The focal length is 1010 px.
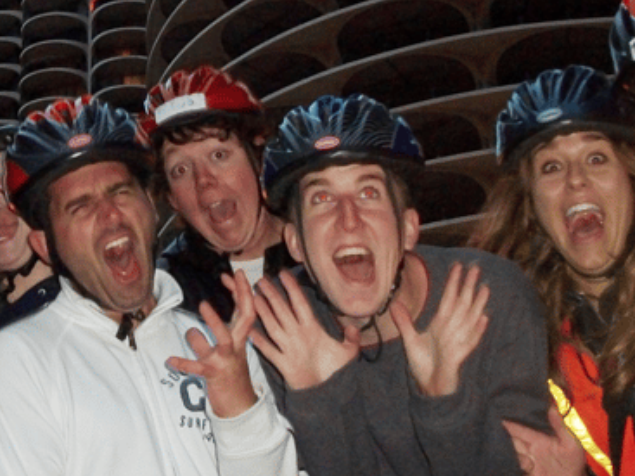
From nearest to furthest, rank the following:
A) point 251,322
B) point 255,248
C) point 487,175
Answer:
point 251,322, point 255,248, point 487,175

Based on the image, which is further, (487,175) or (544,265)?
(487,175)

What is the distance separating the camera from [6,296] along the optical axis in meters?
6.20

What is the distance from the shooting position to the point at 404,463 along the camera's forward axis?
4873 mm

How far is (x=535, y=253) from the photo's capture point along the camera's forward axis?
18.5 ft

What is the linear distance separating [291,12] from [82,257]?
49776mm

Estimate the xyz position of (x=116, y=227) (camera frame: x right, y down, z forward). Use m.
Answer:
(-0.99, -0.05, 4.93)

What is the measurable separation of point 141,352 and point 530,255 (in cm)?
221

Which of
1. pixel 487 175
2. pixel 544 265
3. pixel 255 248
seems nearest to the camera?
pixel 544 265

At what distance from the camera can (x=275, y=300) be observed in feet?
15.8

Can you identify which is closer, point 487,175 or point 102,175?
point 102,175

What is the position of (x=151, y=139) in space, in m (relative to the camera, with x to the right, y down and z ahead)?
(-1.20, -0.71, 7.18)

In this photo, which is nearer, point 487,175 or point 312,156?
point 312,156

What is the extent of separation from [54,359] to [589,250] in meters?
2.72

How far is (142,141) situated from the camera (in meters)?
5.30

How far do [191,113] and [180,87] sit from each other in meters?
0.28

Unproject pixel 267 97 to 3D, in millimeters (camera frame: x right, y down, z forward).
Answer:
(-2654, -7337, 52599)

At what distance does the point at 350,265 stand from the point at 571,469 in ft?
4.58

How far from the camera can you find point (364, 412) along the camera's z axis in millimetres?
4869

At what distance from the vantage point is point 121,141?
16.7 feet

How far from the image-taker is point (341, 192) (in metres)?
5.28

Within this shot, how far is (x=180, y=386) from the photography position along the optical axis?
4717 millimetres

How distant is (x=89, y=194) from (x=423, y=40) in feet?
156
